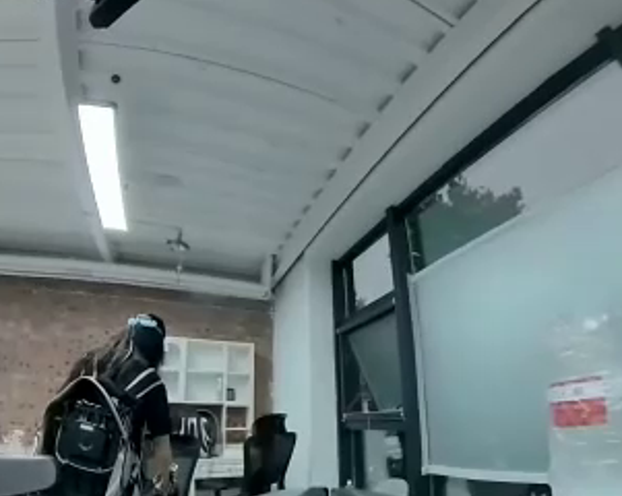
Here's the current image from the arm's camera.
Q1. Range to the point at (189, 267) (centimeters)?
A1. Roughly 363.2 cm

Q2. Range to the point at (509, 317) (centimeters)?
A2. Roughly 129.6 cm

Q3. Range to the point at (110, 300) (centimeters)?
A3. Roughly 309.7 cm

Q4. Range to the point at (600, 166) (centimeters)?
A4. Roughly 106.7 cm

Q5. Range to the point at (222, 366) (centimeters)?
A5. Roughly 297.8 cm

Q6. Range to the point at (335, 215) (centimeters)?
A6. Roughly 253.5 cm

